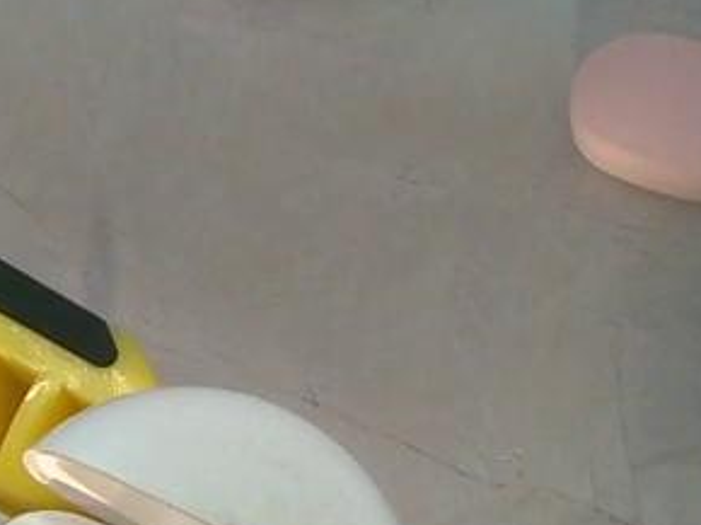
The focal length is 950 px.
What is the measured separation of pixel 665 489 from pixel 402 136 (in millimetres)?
137

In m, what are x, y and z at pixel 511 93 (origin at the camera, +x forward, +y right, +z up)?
(0.326, 0.052, 0.056)

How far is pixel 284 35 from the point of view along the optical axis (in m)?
0.354

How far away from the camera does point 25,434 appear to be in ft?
0.362

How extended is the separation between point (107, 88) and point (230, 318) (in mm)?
112

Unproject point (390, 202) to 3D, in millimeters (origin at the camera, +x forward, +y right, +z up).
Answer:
(320, 12, 20)

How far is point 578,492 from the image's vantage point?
275mm

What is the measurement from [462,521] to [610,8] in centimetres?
17.5

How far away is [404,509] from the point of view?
0.282 m

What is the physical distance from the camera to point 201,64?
35.7 centimetres

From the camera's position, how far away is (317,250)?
319 millimetres

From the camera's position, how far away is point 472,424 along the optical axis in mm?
287

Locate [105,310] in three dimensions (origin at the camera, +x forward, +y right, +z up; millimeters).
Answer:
(326, -86, -17)

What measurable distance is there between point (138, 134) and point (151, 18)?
0.052 metres

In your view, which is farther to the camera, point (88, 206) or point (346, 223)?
point (88, 206)

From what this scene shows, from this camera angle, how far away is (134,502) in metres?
0.098

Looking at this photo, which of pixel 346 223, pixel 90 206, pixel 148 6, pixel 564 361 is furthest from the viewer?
pixel 148 6

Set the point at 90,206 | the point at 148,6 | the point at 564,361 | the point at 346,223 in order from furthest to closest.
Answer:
the point at 148,6, the point at 90,206, the point at 346,223, the point at 564,361

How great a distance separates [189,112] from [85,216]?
5.4cm

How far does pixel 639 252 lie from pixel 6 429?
224 millimetres

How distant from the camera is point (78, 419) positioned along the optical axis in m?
0.097

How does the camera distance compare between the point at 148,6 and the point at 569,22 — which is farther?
the point at 148,6
